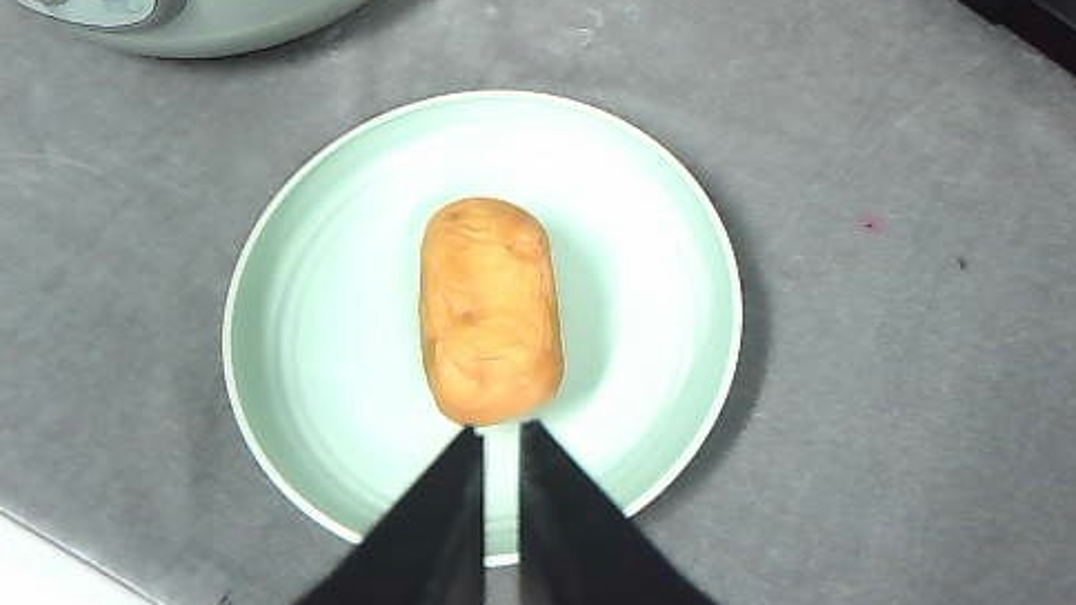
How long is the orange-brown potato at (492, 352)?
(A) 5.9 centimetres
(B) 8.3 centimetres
B
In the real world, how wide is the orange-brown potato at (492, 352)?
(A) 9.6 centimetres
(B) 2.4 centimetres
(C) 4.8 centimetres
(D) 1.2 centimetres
C
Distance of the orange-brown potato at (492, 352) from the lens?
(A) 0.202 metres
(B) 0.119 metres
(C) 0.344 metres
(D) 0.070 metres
C
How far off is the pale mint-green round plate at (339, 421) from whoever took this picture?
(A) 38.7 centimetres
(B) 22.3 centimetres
A
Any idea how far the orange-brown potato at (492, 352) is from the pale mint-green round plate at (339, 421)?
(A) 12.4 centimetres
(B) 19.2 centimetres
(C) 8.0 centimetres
C
